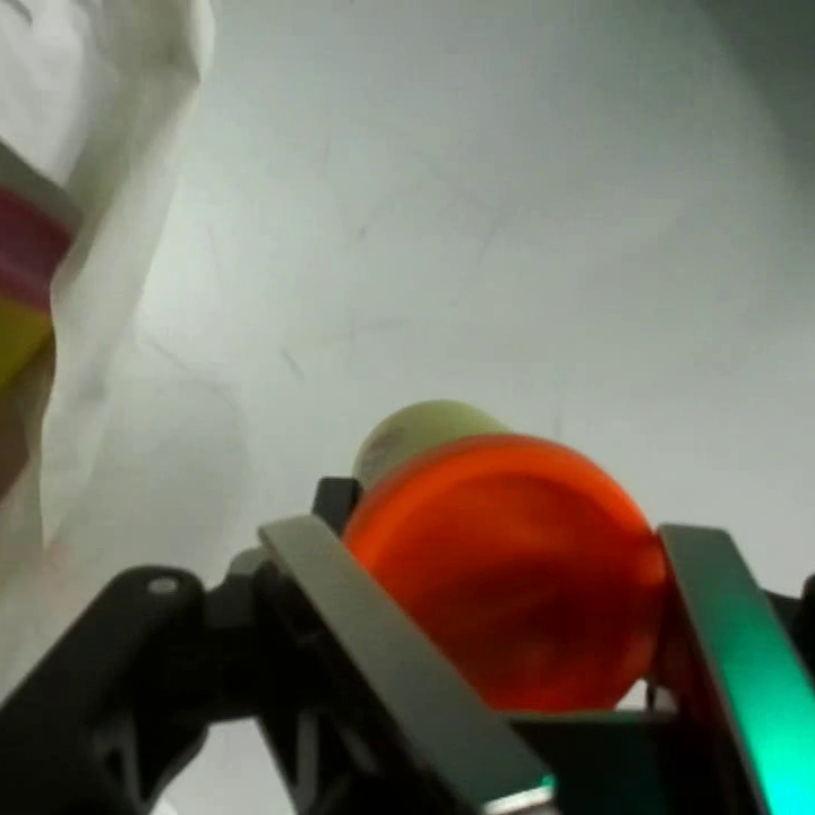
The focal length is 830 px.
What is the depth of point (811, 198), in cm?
21.1
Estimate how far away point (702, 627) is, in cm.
10.1
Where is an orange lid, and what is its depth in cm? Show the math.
Pixel: (504, 539)
Endpoints: (424, 453), (633, 682)
Apparent span = sqrt((633 - 424)^2 + (682 - 453)^2) = 310 px
Actual span ≈ 4.9 cm
Distance from the camera = focal length * actual span / apparent span = 830 * 4.9 / 310 = 13.1 cm
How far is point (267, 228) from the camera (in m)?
0.26
